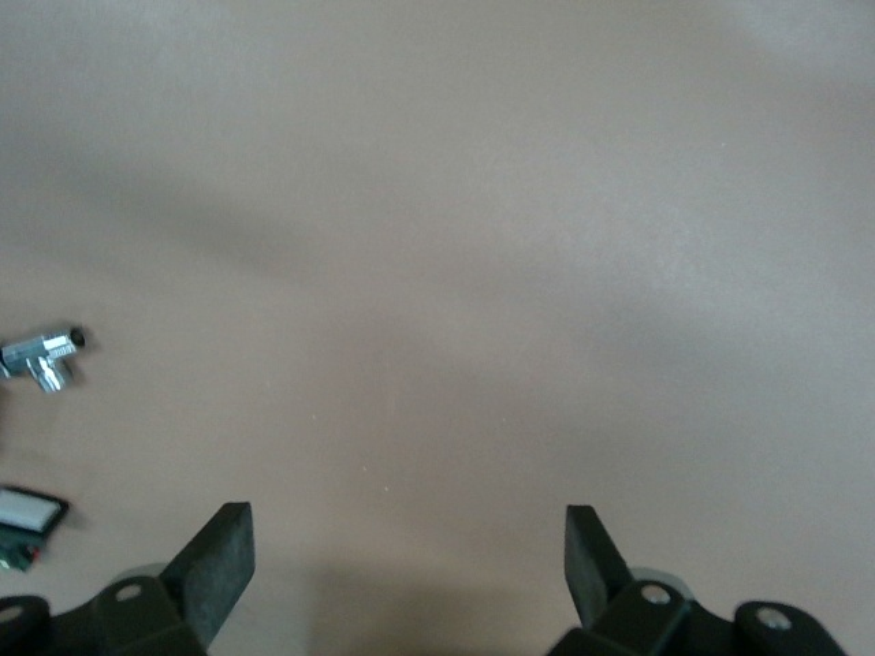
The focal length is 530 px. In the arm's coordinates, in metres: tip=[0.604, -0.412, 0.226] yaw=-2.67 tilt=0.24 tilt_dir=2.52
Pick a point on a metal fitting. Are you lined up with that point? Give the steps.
Metal fitting: pixel (37, 356)
Going straight down, the gripper lands at: (390, 325)
Error right in the picture ≈ -0.232 m
Error up in the picture ≈ -0.004 m
Picture right, in the arm's axes = (cos(yaw), sin(yaw)) = (cos(-2.67), sin(-2.67)) = (-0.891, -0.454)
Picture up, in the arm's axes = (-sin(yaw), cos(yaw)) = (0.454, -0.891)
Move = error right × picture right + error up × picture up = -0.232 × (-0.891, -0.454) + (-0.004) × (0.454, -0.891) = (0.205, 0.109) m
Target = tip + move = (0.604, -0.412) + (0.205, 0.109) = (0.809, -0.303) m
Length of the move = √(0.205² + 0.109²) = 0.232 m
Lined up (within 0.02 m)? 0.232 ≥ 0.02, so no
